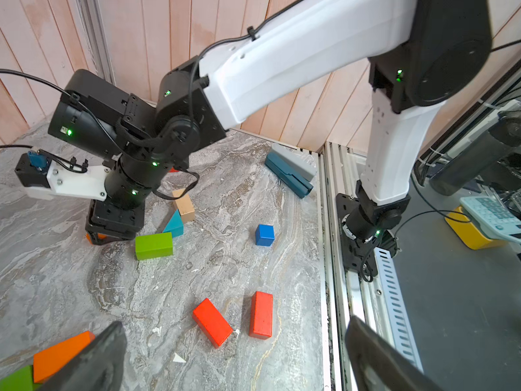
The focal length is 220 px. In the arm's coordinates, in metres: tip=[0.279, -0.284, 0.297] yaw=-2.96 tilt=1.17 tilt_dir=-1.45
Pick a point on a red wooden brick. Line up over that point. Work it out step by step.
Red wooden brick: pixel (213, 324)
Where the gripper would land: (204, 376)
Offset right in the image ~ 0.006 m
Offset up in the image ~ 0.056 m
Image right, in the arm's axes = (cos(yaw), sin(yaw)) = (cos(-2.96), sin(-2.96)) = (-0.984, -0.181)
Image up, in the arm's axes = (-sin(yaw), cos(yaw)) = (0.181, -0.984)
Move = offset right * image right + offset up * image up = 0.006 * (-0.984, -0.181) + 0.056 * (0.181, -0.984) = (0.004, -0.056) m
New position = tip + move = (0.279, -0.284) + (0.004, -0.056) = (0.283, -0.340) m
Length of the move = sqrt(0.004**2 + (-0.056)**2) = 0.056 m
Lined up to begin with (within 0.02 m)? 0.056 >= 0.02, so no
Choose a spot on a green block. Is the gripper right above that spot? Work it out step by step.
Green block: pixel (153, 245)
Where the gripper would land: (204, 376)
Offset right in the image ~ -0.101 m
Offset up in the image ~ 0.163 m
Image right, in the arm's axes = (cos(yaw), sin(yaw)) = (cos(-2.96), sin(-2.96)) = (-0.984, -0.181)
Image up, in the arm's axes = (-sin(yaw), cos(yaw)) = (0.181, -0.984)
Move = offset right * image right + offset up * image up = -0.101 * (-0.984, -0.181) + 0.163 * (0.181, -0.984) = (0.129, -0.142) m
New position = tip + move = (0.279, -0.284) + (0.129, -0.142) = (0.408, -0.426) m
Length of the move = sqrt(0.129**2 + (-0.142)**2) = 0.192 m
Lined up (within 0.02 m)? 0.192 >= 0.02, so no
